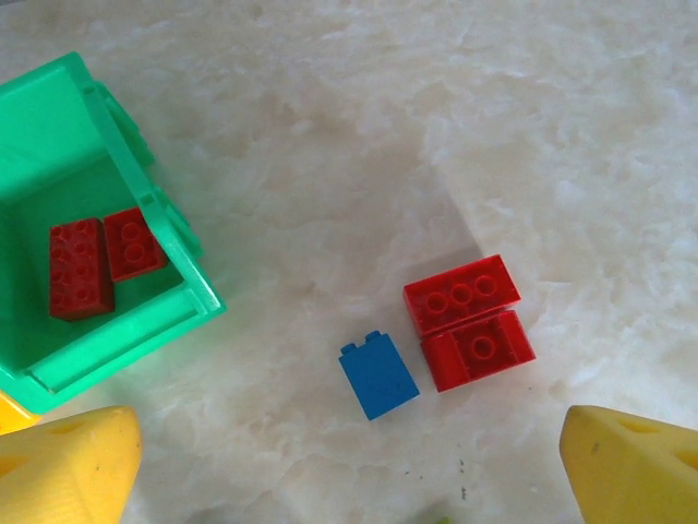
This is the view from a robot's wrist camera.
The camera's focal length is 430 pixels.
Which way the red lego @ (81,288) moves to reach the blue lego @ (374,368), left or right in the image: right.
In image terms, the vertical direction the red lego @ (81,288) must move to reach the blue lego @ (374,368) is down.
